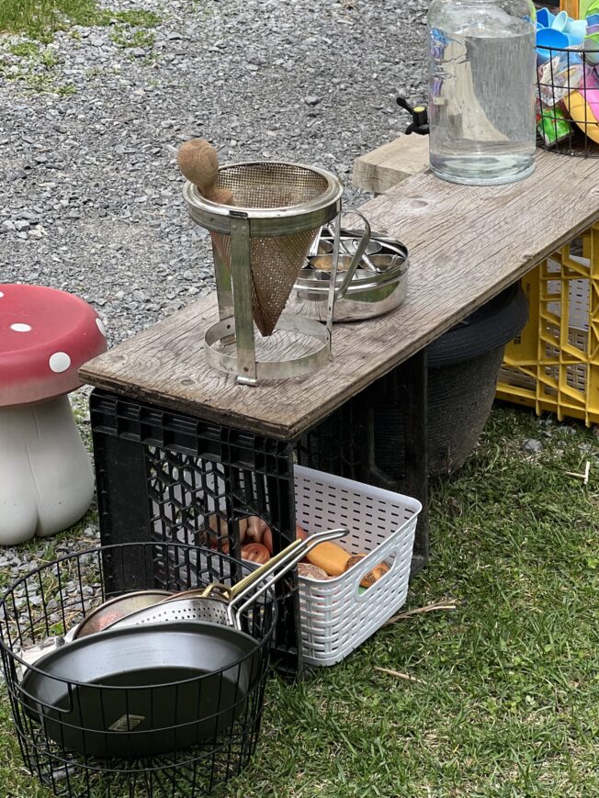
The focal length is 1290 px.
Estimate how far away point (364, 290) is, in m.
3.11
